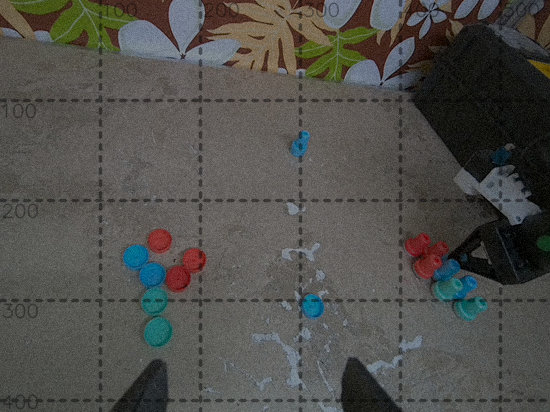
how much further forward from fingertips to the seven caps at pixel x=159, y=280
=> approximately 7.3 inches
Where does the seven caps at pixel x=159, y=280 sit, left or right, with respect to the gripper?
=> left
